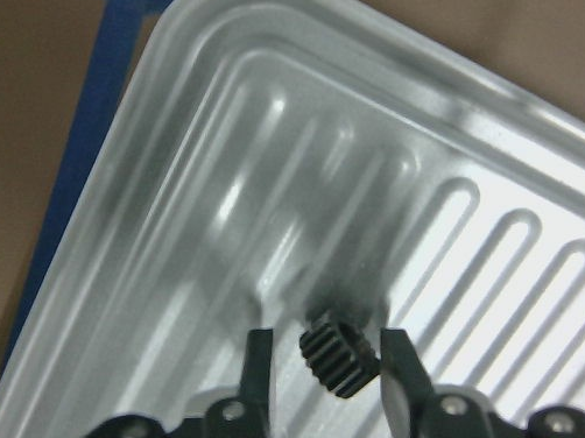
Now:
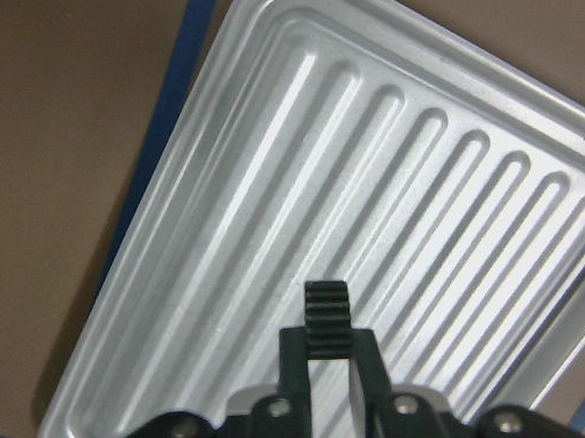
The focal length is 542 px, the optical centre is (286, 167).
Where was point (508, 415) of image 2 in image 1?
on the gripper
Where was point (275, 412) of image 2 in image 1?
on the gripper
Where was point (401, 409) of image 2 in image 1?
on the gripper
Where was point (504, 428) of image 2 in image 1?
on the gripper
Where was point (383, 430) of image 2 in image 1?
on the gripper
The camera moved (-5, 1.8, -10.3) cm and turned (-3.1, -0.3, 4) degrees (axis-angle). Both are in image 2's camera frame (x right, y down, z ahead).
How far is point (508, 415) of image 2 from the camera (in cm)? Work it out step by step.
Match in image 1: it moves with the camera, so can't triangulate
Depth by eye ≈ 10.5 cm
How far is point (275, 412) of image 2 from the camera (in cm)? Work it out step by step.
Match in image 1: it moves with the camera, so can't triangulate
Depth by eye ≈ 11.1 cm
